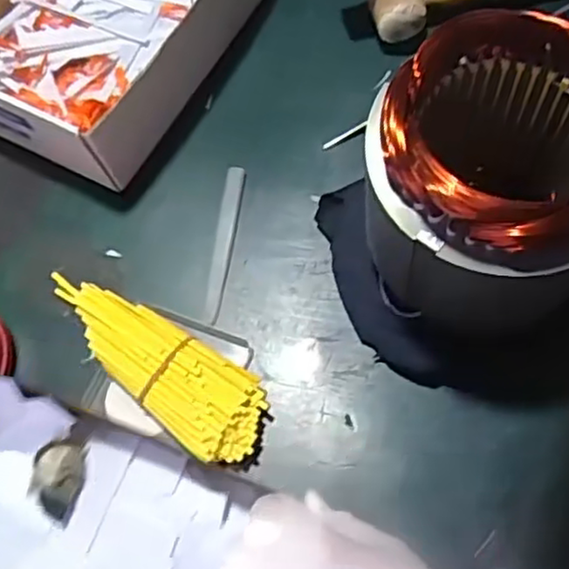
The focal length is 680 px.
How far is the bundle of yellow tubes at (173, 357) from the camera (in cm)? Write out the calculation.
Endpoints: (50, 276), (270, 419)
Physical size ~ 18.5 cm
Apparent size = sqrt((270 - 50)**2 + (419 - 276)**2) = 262 px
Distance = focal length * physical size / apparent size = 680 * 18.5 / 262 = 48.0 cm
